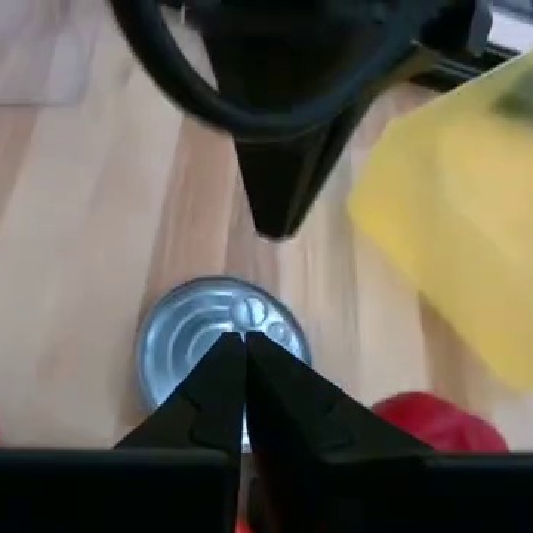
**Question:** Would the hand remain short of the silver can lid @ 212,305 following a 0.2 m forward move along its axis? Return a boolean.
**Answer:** False

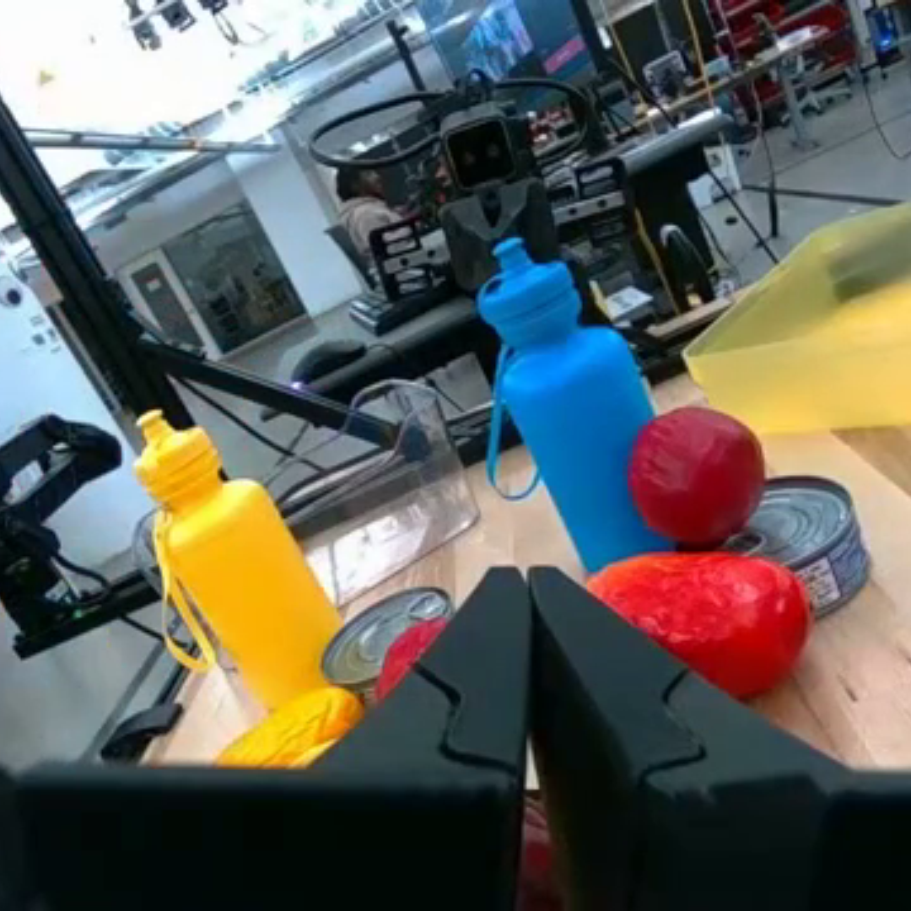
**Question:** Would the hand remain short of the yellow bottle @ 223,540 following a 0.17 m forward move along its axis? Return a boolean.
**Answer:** True

